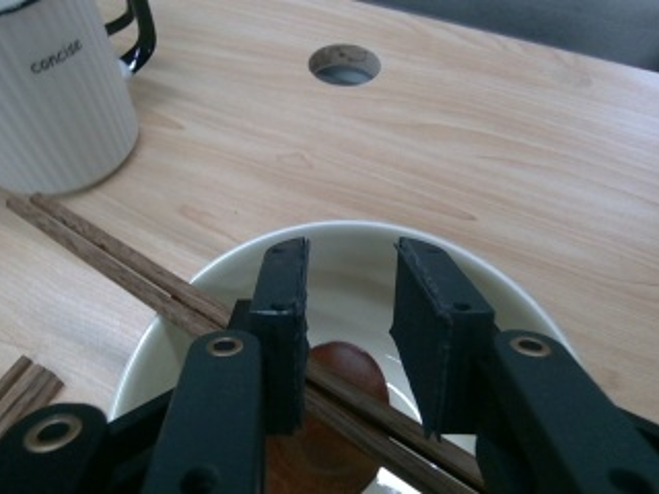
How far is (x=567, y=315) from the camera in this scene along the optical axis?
0.668ft

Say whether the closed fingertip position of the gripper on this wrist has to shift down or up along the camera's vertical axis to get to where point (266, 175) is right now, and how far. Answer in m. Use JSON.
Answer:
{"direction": "up", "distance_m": 0.046}

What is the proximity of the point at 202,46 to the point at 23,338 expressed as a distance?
0.23 metres

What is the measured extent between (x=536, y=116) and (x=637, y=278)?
0.12m

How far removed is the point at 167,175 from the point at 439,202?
0.15 metres

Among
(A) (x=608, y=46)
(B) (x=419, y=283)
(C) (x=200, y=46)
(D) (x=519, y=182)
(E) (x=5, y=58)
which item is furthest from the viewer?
(A) (x=608, y=46)

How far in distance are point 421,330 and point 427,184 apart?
0.17 m

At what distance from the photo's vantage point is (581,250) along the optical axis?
225 mm

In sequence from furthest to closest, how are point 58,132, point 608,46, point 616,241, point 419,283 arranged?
1. point 608,46
2. point 616,241
3. point 58,132
4. point 419,283

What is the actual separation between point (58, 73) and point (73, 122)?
2.5cm

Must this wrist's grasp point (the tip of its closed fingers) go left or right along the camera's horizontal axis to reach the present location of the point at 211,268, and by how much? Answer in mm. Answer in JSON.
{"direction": "left", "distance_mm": 38}

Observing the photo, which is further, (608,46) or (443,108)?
(608,46)

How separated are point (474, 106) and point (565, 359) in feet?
0.82

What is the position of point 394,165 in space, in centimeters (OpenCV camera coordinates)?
(3.6, -4.6, 25.4)

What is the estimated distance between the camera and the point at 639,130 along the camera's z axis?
27.7 centimetres

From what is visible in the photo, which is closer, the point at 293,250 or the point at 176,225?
the point at 293,250

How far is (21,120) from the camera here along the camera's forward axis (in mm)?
190

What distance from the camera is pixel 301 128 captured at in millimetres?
269

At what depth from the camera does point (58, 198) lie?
0.23 metres

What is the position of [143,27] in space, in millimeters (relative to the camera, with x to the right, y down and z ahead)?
(-109, -128, 255)

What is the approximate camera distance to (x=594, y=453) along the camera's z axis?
0.167ft

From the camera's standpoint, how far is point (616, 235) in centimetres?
23.0

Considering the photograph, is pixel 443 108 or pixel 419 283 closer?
pixel 419 283

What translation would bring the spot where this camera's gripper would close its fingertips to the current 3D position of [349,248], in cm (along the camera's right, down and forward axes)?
(0.1, -0.6, 3.3)

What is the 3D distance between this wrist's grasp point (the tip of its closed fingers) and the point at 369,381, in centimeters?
6.3

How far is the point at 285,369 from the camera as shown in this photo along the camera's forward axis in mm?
76

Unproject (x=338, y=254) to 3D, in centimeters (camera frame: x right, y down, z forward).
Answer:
(0.3, 0.2, 14.7)
